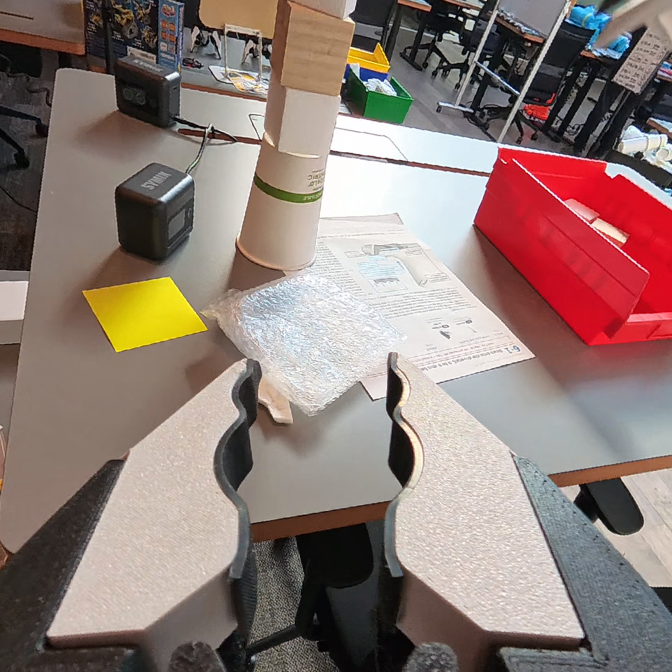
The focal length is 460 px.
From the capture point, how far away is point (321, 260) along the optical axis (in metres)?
0.536

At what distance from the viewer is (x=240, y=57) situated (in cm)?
228.3

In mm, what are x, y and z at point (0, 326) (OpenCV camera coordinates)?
(-552, -6, 760)

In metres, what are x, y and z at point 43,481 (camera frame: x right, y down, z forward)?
(-0.177, 0.090, 0.266)

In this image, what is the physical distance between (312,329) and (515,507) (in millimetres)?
341

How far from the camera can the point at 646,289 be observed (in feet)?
2.220

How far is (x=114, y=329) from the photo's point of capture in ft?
1.232

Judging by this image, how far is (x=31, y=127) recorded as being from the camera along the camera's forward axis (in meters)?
2.726

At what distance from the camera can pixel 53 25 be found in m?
1.718

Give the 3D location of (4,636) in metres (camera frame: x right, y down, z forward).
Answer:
(-0.045, 0.041, 0.056)

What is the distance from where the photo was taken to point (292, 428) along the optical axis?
34.7 cm

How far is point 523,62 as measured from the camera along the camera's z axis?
16.556ft

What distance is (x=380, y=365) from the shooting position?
16.91 inches
